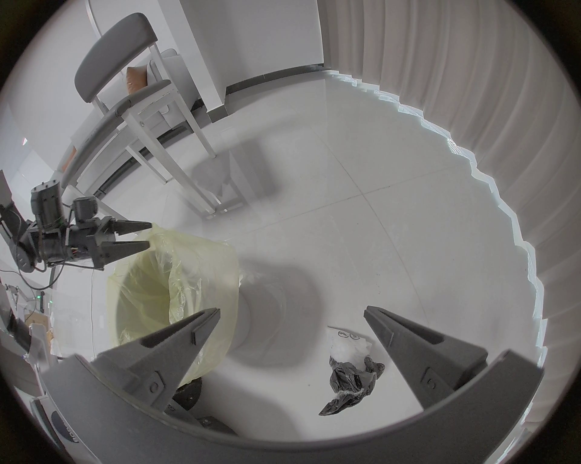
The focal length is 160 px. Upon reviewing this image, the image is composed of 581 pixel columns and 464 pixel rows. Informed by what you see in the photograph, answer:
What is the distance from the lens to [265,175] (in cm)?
58.1

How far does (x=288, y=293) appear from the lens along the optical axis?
383 millimetres

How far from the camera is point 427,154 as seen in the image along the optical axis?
0.510 meters

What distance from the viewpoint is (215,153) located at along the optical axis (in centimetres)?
73.2

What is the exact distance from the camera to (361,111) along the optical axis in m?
0.718

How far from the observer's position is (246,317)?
0.357 meters

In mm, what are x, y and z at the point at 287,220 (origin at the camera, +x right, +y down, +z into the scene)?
(-10, -37, 475)

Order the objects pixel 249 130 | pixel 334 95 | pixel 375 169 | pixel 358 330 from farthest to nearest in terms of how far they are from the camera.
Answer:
pixel 334 95 > pixel 249 130 > pixel 375 169 > pixel 358 330

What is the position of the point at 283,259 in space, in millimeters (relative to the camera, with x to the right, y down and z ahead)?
(-19, 73, 425)

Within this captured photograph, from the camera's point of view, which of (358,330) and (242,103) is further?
(242,103)

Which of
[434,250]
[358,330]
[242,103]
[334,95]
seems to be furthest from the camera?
[242,103]

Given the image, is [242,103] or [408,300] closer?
[408,300]

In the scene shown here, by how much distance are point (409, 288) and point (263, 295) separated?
0.384m

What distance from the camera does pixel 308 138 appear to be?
2.117 ft

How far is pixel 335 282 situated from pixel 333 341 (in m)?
0.142

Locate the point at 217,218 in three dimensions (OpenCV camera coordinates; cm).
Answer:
(-26.2, -5.3, 53.1)

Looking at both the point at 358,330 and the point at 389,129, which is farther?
the point at 389,129

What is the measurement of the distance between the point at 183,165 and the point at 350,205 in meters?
0.908

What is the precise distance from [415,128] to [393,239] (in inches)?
28.43

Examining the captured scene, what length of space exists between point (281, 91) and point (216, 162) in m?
0.946

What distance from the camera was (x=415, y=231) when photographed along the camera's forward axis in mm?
388

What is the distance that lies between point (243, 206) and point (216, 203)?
0.411 ft

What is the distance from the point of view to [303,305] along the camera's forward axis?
0.365 m
